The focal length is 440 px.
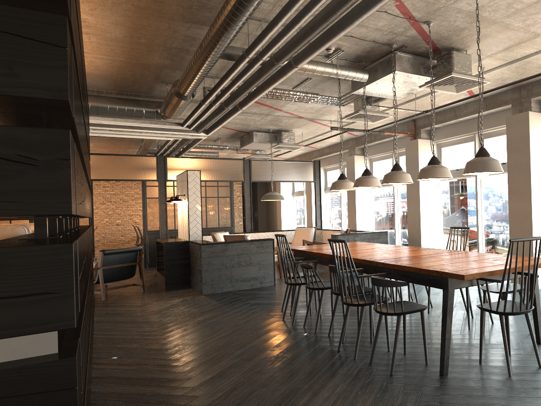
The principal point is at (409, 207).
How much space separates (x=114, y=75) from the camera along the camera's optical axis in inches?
220

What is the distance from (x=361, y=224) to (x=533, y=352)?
7.82 meters

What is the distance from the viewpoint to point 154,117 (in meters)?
6.58

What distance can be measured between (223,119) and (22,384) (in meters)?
5.84

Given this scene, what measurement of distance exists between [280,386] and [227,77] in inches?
125

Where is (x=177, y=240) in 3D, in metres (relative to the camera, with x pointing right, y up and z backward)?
(-4.38, -0.62, -8.30)

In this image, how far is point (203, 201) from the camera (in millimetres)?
11911

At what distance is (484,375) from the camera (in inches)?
131

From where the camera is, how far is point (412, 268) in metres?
3.67

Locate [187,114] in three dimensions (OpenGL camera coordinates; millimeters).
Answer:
(-3996, 1670, -7898)

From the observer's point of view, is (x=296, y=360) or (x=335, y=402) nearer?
(x=335, y=402)

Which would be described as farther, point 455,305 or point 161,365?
point 455,305

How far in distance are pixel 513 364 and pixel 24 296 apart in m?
3.12

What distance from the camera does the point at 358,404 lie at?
2891 mm

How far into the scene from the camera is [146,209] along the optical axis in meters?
11.1

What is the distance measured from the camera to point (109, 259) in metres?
7.05

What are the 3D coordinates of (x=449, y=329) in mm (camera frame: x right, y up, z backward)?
(309, -936, -3369)

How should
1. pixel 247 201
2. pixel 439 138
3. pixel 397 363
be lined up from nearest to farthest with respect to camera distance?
pixel 397 363 → pixel 439 138 → pixel 247 201

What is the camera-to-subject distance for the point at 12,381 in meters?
1.40

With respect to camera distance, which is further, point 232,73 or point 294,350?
point 232,73

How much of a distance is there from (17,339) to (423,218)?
761 cm

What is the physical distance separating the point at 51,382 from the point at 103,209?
1481 centimetres

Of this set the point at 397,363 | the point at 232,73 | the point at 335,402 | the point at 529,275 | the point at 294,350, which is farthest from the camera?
the point at 232,73
